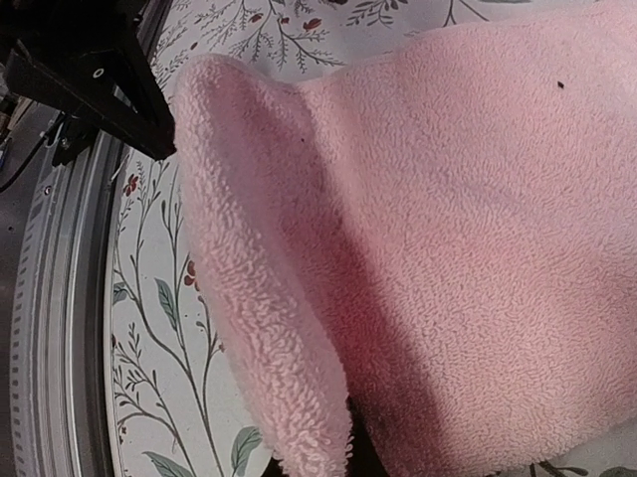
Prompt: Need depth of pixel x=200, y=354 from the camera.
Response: 12.9 cm

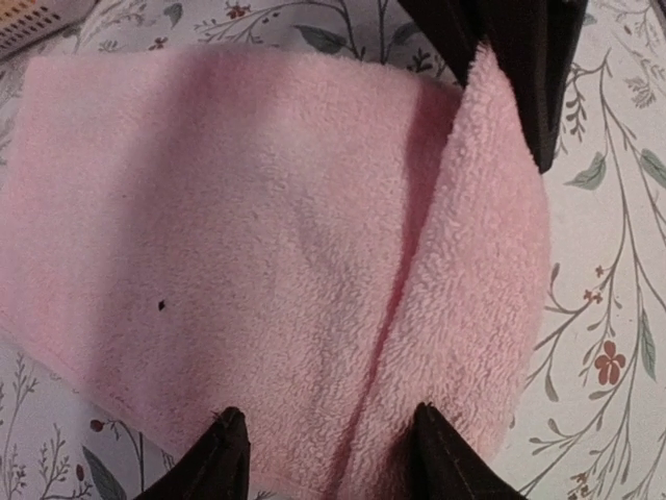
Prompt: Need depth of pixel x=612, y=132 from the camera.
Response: 12.1 cm

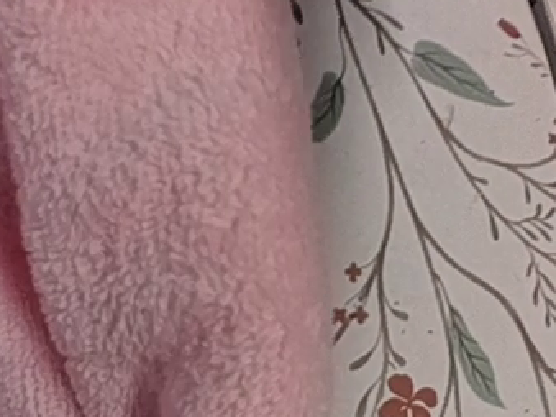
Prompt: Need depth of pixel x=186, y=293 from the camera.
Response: 7.9 cm

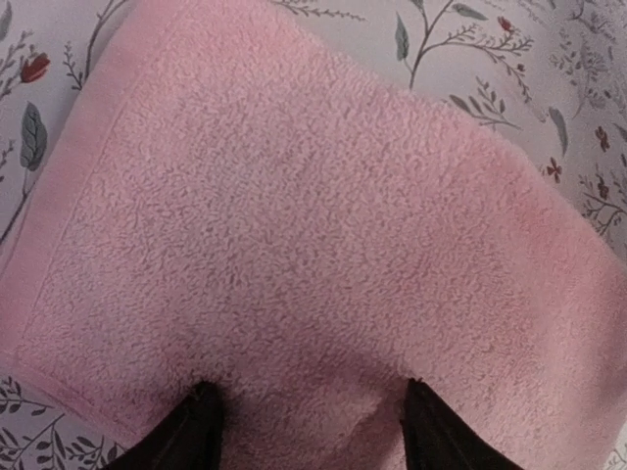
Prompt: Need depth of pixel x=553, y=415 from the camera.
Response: 10.6 cm

